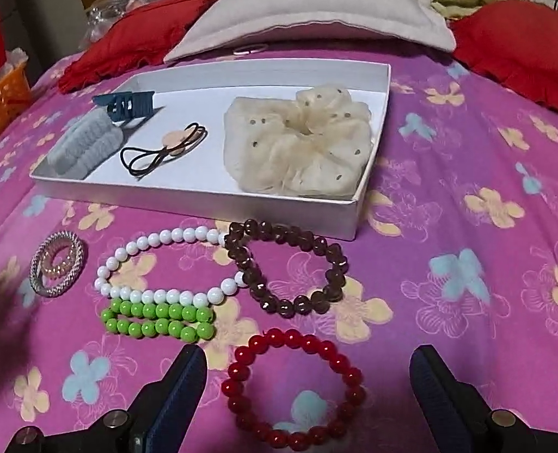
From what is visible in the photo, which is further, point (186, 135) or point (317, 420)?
point (186, 135)

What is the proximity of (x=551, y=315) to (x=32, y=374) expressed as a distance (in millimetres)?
340

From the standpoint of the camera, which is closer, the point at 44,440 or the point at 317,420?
the point at 44,440

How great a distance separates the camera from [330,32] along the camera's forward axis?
1.348 feet

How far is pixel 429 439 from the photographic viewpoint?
0.391ft

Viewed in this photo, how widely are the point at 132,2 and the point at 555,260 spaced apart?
1.234 metres

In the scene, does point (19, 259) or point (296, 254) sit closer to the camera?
point (296, 254)

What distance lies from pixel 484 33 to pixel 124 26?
63.4cm

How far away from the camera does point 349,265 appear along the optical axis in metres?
0.191

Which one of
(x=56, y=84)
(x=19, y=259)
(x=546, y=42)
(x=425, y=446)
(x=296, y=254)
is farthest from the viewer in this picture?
(x=56, y=84)

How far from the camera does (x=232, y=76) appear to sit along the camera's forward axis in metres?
0.368

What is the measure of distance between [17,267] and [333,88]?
332 millimetres

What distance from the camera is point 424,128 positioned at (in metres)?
0.265

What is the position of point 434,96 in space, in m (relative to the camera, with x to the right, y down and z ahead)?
(0.161, -0.143, 0.310)

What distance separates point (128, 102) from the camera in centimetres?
33.0

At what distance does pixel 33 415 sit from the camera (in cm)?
15.2

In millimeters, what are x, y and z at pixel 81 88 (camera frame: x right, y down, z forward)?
(-399, -289, 554)

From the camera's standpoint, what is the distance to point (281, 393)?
0.148 m

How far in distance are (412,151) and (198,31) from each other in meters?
0.401

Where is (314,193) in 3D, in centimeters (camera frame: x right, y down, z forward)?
(2.2, -2.1, 20.9)

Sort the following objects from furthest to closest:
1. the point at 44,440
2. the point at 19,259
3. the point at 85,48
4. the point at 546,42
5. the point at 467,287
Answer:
the point at 85,48 → the point at 546,42 → the point at 19,259 → the point at 467,287 → the point at 44,440

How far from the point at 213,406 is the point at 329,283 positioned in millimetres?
91

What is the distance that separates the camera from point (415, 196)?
21.8cm
